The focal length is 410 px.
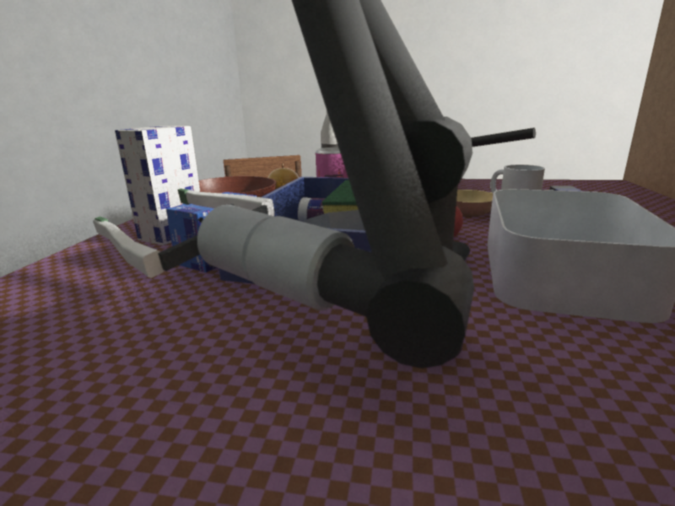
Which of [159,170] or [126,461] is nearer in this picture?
[126,461]

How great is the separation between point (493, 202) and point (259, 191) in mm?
390

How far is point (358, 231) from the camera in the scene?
17.11 inches

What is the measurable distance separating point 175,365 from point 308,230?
0.557 ft

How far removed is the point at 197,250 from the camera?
0.35 m

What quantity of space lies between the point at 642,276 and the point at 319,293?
310 millimetres

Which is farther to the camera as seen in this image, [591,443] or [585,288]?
[585,288]

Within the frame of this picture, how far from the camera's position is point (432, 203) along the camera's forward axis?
0.30m

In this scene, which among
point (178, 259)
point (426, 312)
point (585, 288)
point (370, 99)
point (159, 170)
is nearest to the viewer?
point (426, 312)

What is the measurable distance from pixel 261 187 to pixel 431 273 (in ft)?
2.15

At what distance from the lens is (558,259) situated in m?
0.39

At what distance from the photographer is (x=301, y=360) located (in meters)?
0.35

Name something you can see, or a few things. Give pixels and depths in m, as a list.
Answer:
- bowl [474, 207]: 0.706 m
- bin [580, 264]: 0.389 m
- box [156, 175]: 0.603 m

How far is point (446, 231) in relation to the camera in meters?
0.31

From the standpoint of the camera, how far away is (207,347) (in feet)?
1.21

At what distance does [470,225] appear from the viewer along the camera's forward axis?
2.273 feet

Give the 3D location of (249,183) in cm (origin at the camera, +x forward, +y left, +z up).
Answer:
(85.0, 18.5, 14.6)

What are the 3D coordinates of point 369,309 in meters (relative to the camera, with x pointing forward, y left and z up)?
(0.240, -0.019, -0.034)
